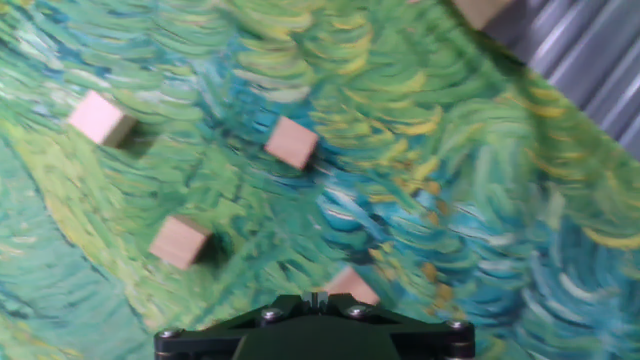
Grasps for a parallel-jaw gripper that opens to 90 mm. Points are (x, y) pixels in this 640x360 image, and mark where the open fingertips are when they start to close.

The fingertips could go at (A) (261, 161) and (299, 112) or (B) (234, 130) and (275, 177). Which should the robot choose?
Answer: A

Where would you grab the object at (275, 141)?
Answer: [[263, 128], [321, 161]]

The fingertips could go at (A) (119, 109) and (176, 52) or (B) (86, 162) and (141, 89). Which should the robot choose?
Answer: B

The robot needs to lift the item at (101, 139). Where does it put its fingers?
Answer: [[72, 156], [149, 91]]

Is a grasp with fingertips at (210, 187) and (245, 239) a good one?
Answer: No

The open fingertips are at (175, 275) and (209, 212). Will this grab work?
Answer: Yes

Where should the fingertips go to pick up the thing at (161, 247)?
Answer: [[155, 222], [215, 257]]

